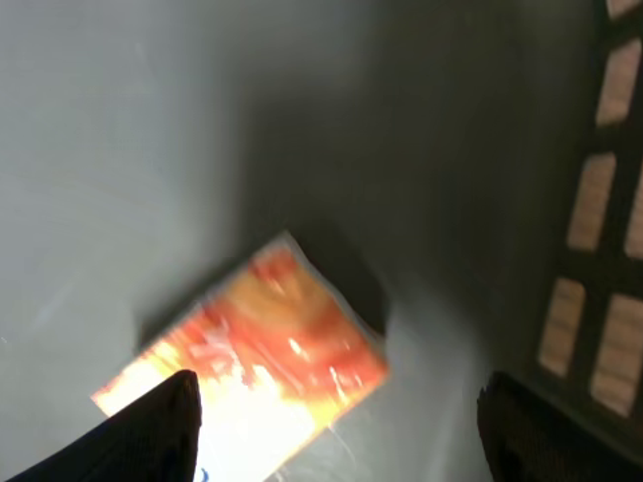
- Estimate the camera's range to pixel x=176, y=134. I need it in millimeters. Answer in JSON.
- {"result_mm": 144}
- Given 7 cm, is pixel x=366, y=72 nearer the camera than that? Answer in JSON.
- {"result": false}
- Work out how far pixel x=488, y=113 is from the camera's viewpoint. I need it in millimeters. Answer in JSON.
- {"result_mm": 145}
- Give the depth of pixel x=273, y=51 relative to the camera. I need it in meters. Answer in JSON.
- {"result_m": 0.144}
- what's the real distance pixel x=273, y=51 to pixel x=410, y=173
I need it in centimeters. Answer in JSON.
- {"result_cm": 6.1}
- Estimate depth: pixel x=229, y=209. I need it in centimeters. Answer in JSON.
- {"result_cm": 14.6}
